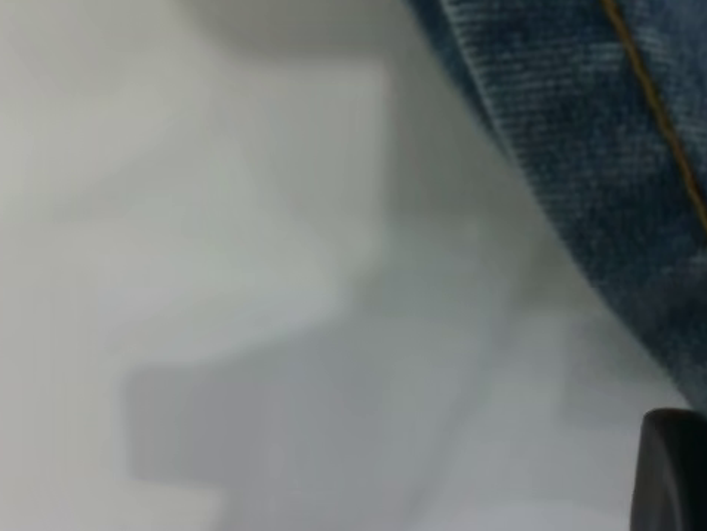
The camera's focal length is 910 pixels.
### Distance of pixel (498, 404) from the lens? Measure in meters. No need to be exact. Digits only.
0.17

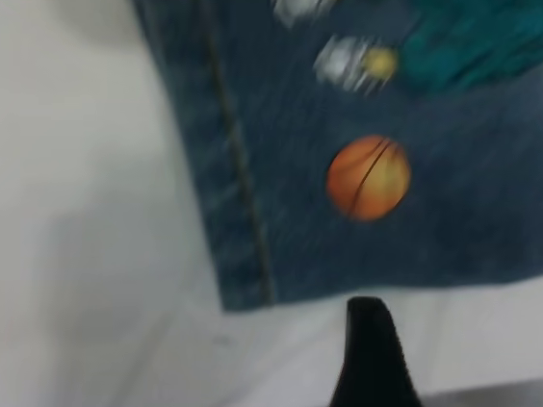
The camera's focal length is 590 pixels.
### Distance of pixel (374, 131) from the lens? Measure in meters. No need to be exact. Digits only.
0.20

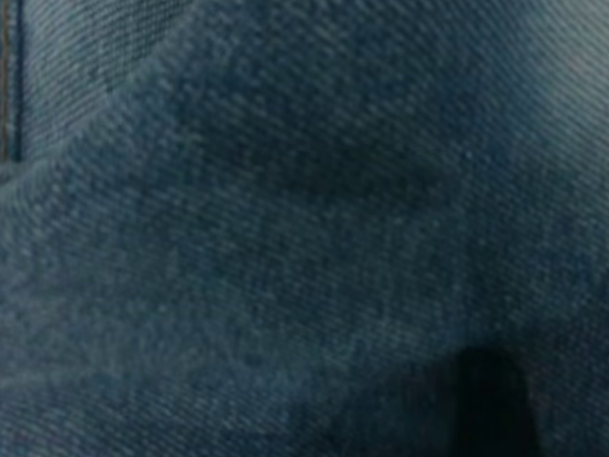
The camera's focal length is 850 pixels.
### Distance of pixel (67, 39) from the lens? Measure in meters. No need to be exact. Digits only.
0.13

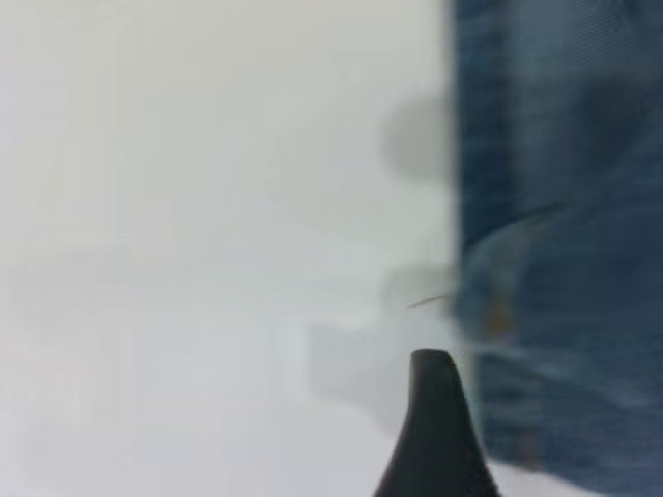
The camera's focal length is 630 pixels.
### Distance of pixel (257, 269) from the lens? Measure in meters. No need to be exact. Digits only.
0.21

